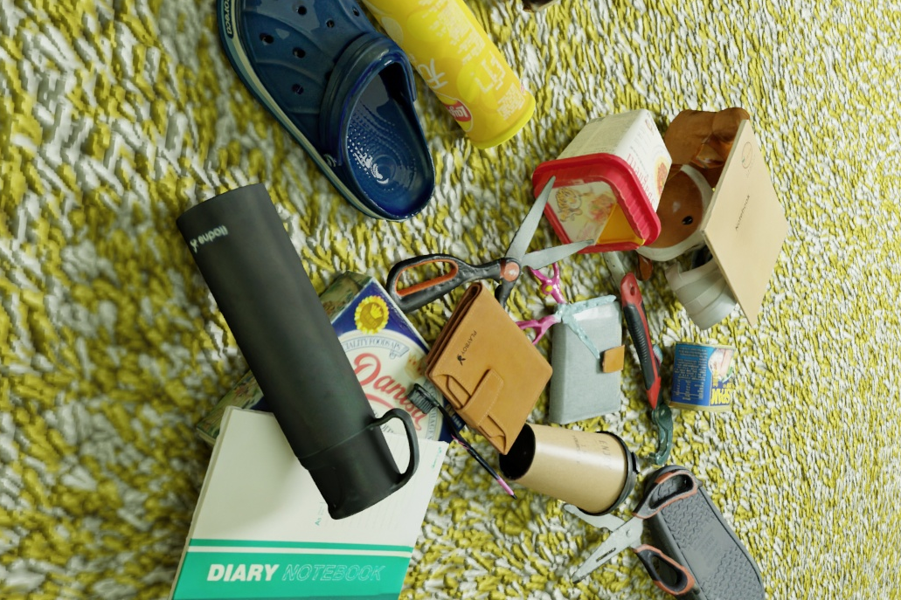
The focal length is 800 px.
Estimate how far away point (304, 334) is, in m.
0.550
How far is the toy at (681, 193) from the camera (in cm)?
91.2
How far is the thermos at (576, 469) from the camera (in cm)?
84.8
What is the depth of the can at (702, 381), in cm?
100.6
